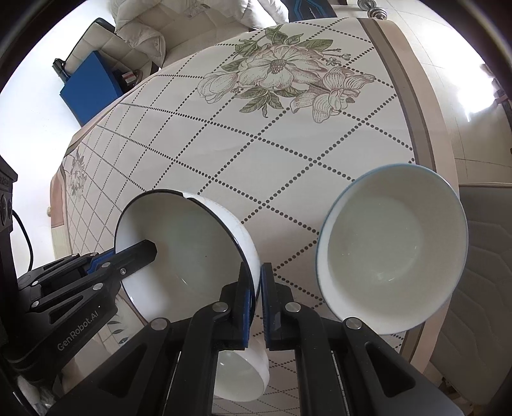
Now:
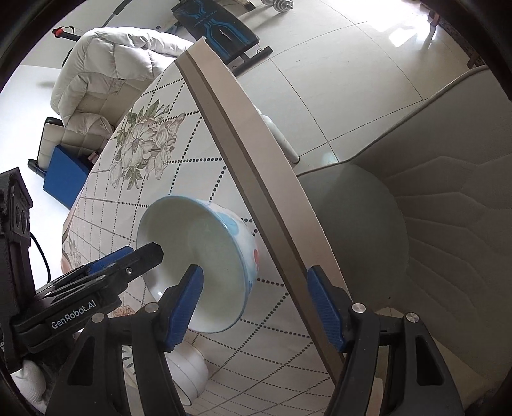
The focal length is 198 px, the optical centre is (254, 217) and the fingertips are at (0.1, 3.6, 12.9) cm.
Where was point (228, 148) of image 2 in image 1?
[418, 143]
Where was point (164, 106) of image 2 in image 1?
[341, 51]
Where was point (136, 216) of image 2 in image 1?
[245, 151]
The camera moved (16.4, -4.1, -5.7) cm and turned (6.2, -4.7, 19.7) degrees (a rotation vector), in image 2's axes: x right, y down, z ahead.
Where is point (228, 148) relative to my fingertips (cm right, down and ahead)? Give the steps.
In image 1: (418, 143)
Lens distortion: too large to triangulate
Estimated depth ~ 18.5 cm
Right of the camera ~ -2.6 cm
Down from the camera ~ -6.8 cm
From the fingertips = (right, down, depth) - fingertips = (-2.6, -6.8, 18.5) - (0.1, 3.6, 12.9) = (-2.7, -10.4, 5.6) cm
Would closing now pinch that exact spot? no
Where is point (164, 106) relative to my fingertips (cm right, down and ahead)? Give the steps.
In image 1: (341, 51)
Lens distortion: too large to triangulate
Estimated depth ~ 21.4 cm
Right of the camera ~ -12.1 cm
Down from the camera ~ -14.9 cm
From the fingertips = (right, down, depth) - fingertips = (-12.1, -14.9, 21.4) - (0.1, 3.6, 12.9) = (-12.2, -18.5, 8.5) cm
Would closing now pinch that exact spot? no
